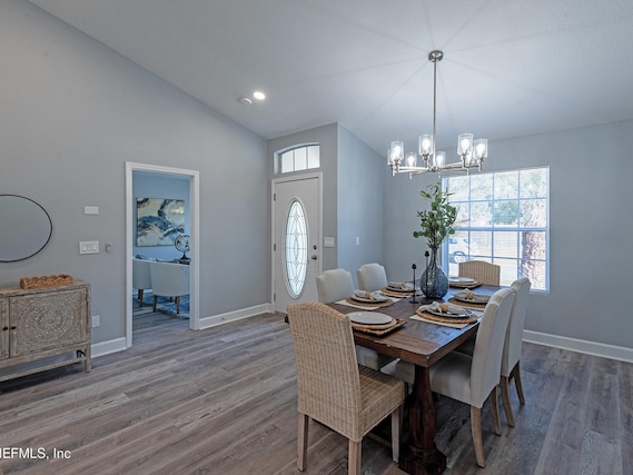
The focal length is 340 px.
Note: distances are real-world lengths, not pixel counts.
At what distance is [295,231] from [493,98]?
9.55 feet

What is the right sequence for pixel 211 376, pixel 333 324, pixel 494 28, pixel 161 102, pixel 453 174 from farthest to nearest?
pixel 453 174 → pixel 161 102 → pixel 211 376 → pixel 494 28 → pixel 333 324

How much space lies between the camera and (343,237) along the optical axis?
4.52 m

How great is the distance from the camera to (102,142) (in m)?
3.51

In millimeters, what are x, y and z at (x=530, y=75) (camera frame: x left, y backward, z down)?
(-1900, -3073, -1448)

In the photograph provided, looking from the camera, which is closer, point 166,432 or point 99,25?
point 166,432

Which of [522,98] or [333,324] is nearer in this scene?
[333,324]

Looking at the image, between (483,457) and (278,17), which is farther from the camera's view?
(278,17)

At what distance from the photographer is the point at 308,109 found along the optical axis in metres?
4.19

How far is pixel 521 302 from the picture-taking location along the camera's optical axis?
2.38 m

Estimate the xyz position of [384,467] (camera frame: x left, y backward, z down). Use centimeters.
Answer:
(-39, -196, 133)

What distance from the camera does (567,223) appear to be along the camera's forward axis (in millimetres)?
3905

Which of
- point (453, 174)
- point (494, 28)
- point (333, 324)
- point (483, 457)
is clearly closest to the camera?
point (333, 324)

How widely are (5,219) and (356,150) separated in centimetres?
399

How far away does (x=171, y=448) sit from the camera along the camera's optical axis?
81.4 inches

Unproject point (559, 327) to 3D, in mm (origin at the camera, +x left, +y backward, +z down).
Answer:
(-2789, -3985, 1039)

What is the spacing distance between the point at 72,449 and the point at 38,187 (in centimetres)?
239

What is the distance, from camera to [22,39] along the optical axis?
3007mm

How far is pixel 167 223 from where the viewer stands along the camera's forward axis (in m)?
7.02

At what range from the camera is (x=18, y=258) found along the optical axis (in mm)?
3002

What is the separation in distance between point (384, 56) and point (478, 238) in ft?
8.96

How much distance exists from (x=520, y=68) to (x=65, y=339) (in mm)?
4712

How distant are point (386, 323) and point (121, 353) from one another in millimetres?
3041
